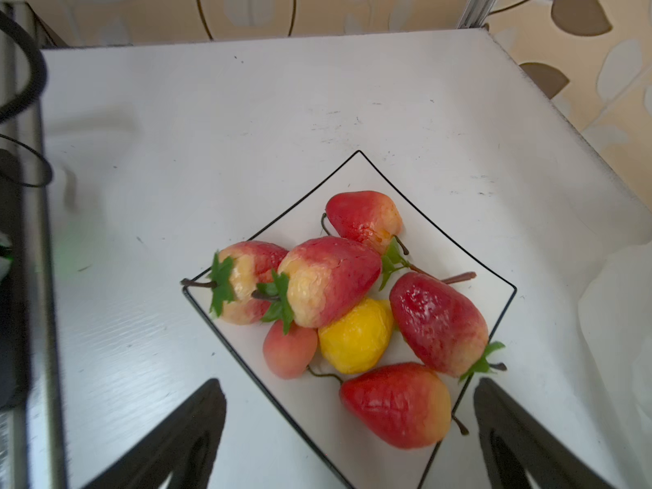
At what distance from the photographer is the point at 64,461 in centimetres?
19.0

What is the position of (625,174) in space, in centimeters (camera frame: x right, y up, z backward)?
(50.1, 11.0, -41.4)

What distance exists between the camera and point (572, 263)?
31.1 cm

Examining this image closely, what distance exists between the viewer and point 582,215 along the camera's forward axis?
13.73 inches

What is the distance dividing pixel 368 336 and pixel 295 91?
12.18 inches

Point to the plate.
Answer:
[360,181]

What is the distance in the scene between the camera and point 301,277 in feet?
0.556

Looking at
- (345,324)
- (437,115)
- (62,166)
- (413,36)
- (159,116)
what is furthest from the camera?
(413,36)

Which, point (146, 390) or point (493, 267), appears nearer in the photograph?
point (146, 390)

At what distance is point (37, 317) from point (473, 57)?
2.151ft

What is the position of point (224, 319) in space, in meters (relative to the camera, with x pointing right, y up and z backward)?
(-0.068, -0.048, -0.195)

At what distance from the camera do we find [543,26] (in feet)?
1.510

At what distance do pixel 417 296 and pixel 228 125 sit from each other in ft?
0.891

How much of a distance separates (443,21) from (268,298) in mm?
675

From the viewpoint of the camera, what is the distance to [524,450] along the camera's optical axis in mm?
59

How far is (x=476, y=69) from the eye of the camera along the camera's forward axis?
0.459 m

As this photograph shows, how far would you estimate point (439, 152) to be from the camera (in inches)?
13.99

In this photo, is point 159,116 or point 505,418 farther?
point 159,116
